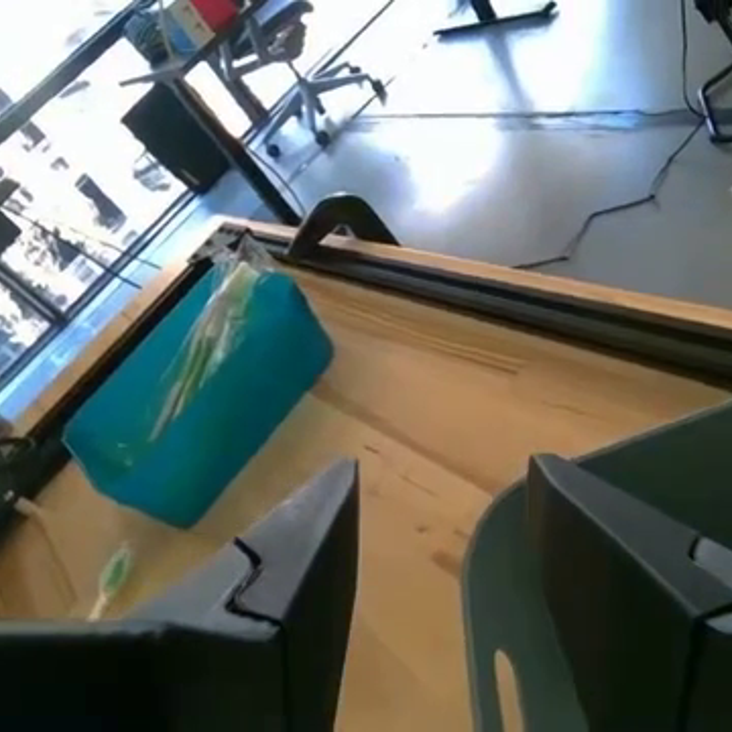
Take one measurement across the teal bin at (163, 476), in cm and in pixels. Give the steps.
Actual span ≈ 17.7 cm
Opposite edges: (111, 496), (294, 283)
Span in pixels = √((294 − 111)² + (496 − 283)²) = 281 px
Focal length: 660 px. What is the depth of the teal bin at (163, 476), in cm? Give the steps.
Depth = focal length × actual span ÷ span in pixels = 660 × 17.7 ÷ 281 = 41.6 cm
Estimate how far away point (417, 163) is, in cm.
251.3
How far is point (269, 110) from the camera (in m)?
3.411
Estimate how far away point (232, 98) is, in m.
3.244
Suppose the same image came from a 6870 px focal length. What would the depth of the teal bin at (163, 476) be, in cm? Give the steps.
Depth = focal length × actual span ÷ span in pixels = 6870 × 17.7 ÷ 281 = 432.7 cm
